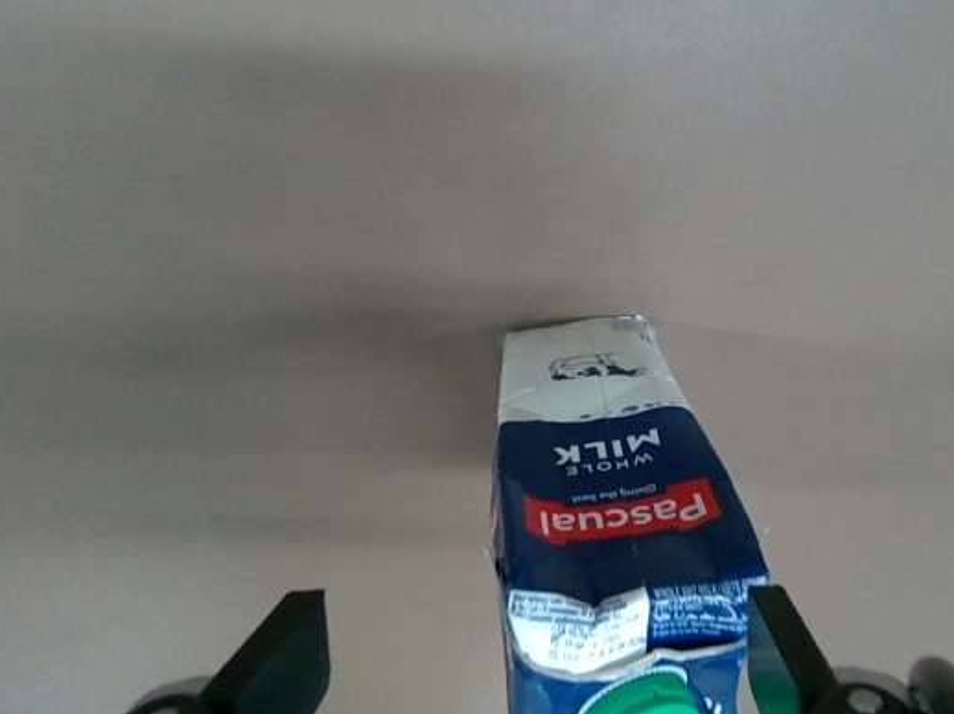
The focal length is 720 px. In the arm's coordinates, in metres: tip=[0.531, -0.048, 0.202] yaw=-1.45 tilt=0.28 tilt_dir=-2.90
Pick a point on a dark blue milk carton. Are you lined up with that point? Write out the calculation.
Dark blue milk carton: pixel (627, 549)
Where the gripper would land: (542, 301)
Offset right in the image ≈ 0.023 m
Offset up in the image ≈ -0.006 m
Image right, in the arm's axes = (cos(yaw), sin(yaw)) = (cos(-1.45), sin(-1.45)) = (0.121, -0.993)
Image up, in the arm's axes = (-sin(yaw), cos(yaw)) = (0.993, 0.121)
Move = offset right · image right + offset up · image up = 0.023 · (0.121, -0.993) + (-0.006) · (0.993, 0.121) = (-0.003, -0.024) m
Target = tip + move = (0.531, -0.048) + (-0.003, -0.024) = (0.528, -0.072) m
Distance to move = √((-0.003)² + (-0.024)²) = 0.024 m
Lined up (within 0.02 m)? 0.024 ≥ 0.02, so no
